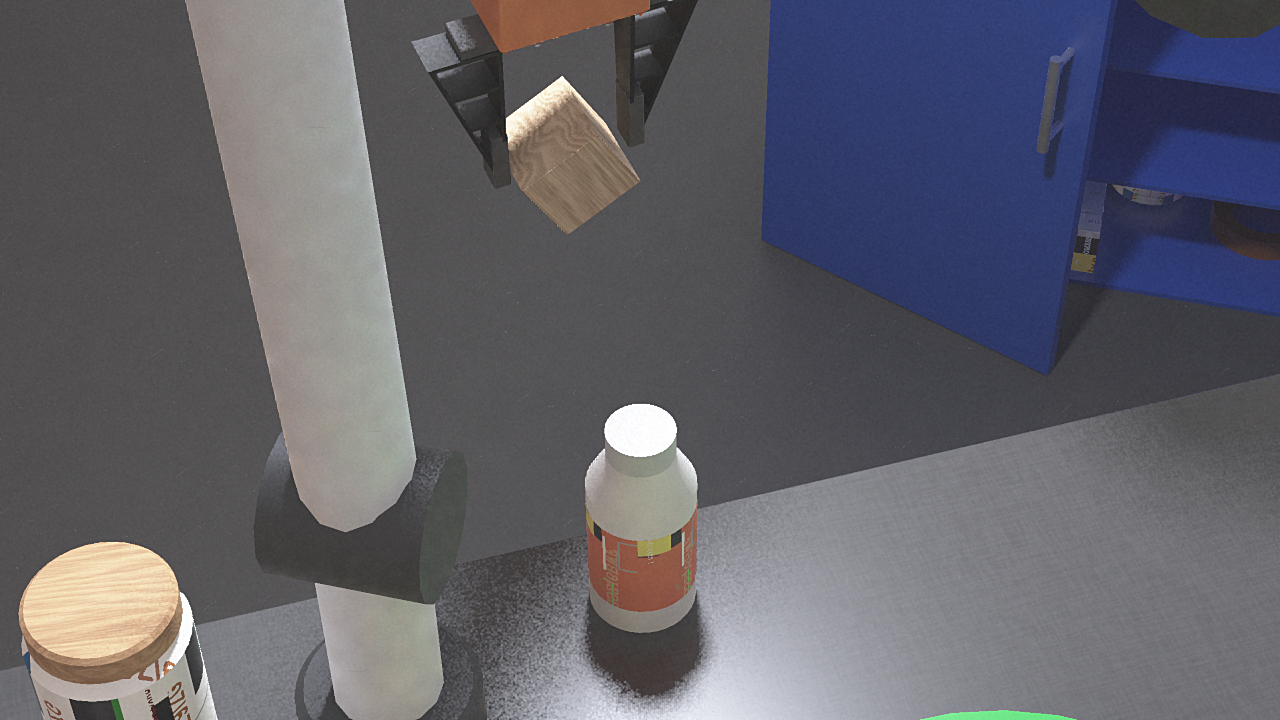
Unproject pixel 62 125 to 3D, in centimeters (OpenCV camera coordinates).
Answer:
(-65.6, -26.6, 256.2)

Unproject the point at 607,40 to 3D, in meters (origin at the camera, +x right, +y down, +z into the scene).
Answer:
(-0.038, -0.378, 2.664)

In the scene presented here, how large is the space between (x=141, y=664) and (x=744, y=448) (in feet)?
4.606

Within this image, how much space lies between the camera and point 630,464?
93.3 centimetres

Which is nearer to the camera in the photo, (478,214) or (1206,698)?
(1206,698)

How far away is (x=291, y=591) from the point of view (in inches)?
82.05

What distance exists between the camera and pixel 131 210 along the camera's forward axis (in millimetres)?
2459

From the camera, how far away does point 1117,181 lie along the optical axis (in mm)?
2256

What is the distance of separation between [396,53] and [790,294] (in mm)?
606

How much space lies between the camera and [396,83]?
2.610 m

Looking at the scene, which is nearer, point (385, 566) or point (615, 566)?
point (385, 566)

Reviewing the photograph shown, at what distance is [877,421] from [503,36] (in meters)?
1.293

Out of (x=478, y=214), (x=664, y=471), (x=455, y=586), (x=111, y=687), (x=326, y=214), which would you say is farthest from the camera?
(x=478, y=214)

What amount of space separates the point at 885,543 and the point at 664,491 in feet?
0.455

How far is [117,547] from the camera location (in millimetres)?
857

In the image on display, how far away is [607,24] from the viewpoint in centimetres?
101.1

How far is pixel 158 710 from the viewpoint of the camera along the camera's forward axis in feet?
2.781
